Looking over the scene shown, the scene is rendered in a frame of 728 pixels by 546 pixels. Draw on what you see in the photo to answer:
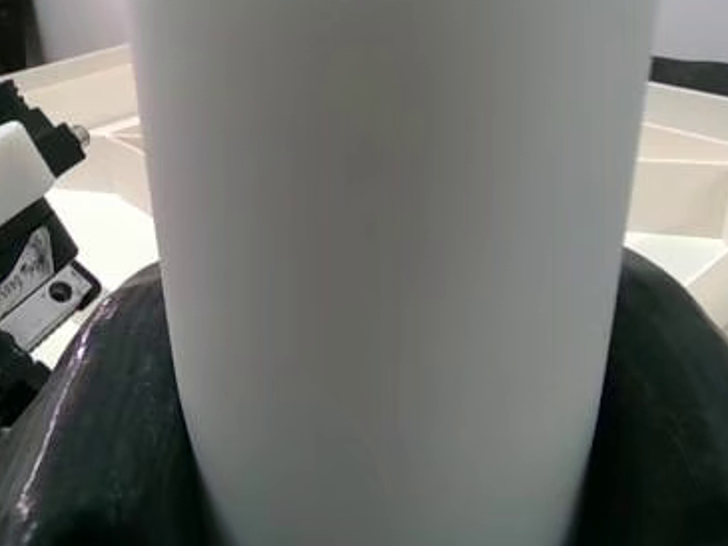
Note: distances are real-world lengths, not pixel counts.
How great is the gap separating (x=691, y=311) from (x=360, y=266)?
32 millimetres

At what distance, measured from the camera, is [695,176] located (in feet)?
1.03

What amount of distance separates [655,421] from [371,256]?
2.6 centimetres

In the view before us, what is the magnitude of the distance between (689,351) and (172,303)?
40 millimetres

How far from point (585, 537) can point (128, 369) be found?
0.04 meters

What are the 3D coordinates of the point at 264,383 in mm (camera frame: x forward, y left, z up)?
(57, 7, -8)

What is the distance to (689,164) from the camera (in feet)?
1.03

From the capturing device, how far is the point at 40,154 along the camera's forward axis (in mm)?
142

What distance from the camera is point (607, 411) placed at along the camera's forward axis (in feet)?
0.22

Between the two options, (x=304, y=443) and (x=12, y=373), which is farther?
(x=12, y=373)

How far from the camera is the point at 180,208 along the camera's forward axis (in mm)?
56

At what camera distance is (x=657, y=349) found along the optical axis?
0.216ft

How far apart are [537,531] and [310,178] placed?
0.109 feet

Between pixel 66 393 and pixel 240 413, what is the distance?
0.01 m

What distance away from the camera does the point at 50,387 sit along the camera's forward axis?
64 millimetres

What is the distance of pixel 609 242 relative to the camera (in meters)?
0.06

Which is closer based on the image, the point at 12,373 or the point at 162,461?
the point at 162,461

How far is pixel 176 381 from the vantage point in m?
0.07

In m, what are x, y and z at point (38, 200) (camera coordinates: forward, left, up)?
(0.137, 0.057, 0.013)

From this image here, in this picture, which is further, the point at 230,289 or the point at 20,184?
the point at 20,184

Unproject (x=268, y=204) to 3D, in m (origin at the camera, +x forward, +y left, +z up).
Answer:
(0.053, 0.006, 0.005)
